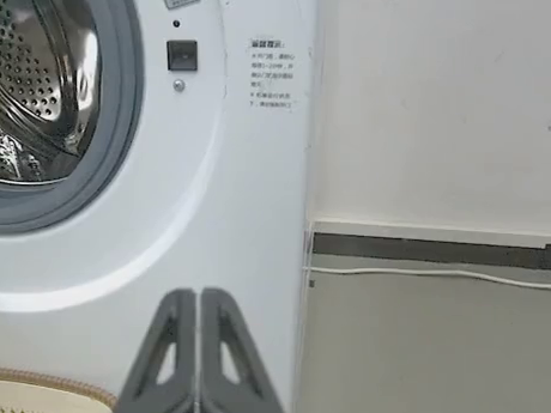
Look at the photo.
The camera depth at the point at (250, 40) is 16 inches.
From the point at (539, 323) to the point at (186, 93) it is 29 inches.
The actual distance between the point at (442, 7) and the point at (345, 151) is close to 10 inches.
The segment joining the point at (448, 111) and the point at (250, 40) has a length of 24 inches.
The depth of the point at (186, 93) is 18 inches.
Looking at the point at (345, 151) and the point at (301, 278), what sits nearer the lens is the point at (301, 278).
The point at (539, 323) lies at roughly 37 inches from the camera.
